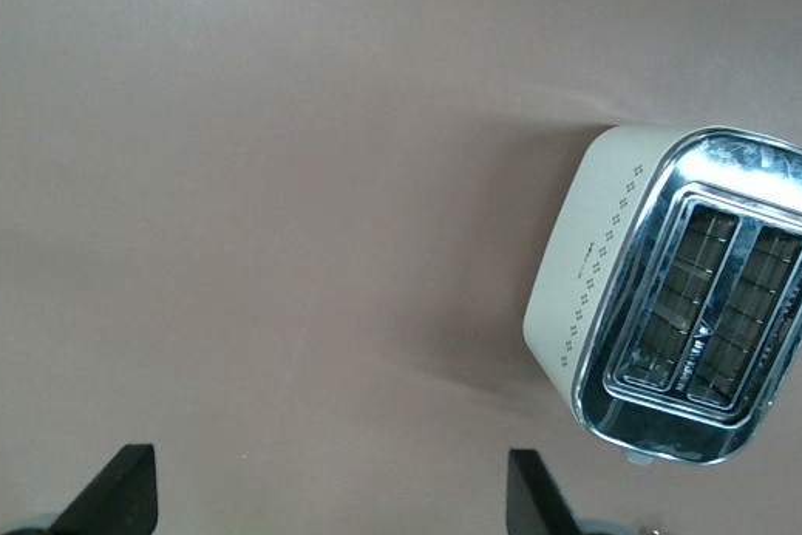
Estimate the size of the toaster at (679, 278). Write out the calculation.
Real size ≈ 24.3 cm
Opposite edges: (608, 440), (745, 132)
Size in the image = sqrt((745 - 608)^2 + (440 - 132)^2) = 337 px
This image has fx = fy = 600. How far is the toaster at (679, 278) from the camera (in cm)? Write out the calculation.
Depth = focal length * real size / size in the image = 600 * 24.3 / 337 = 43.3 cm
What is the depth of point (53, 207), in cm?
59.0
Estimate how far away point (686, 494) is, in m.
0.659
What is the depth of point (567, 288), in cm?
51.0
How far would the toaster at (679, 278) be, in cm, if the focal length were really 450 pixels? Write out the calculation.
Depth = focal length * real size / size in the image = 450 * 24.3 / 337 = 32.4 cm
